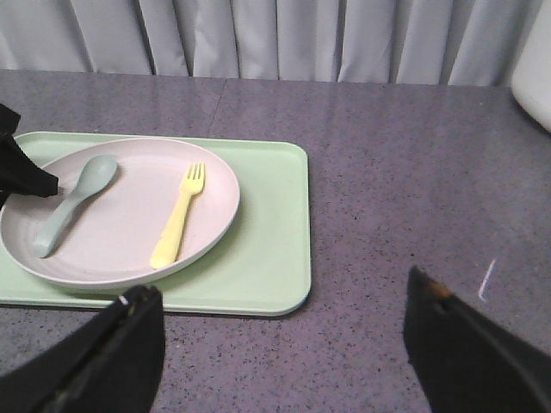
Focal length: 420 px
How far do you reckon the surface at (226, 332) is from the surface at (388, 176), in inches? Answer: 11.0 inches
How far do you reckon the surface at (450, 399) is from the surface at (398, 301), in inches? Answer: 11.4 inches
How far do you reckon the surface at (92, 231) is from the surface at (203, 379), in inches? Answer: 7.9 inches
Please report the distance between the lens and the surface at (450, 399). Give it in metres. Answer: 0.090 metres
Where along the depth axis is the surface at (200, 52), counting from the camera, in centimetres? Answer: 71.1 centimetres
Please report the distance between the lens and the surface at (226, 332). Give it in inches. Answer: 13.4 inches
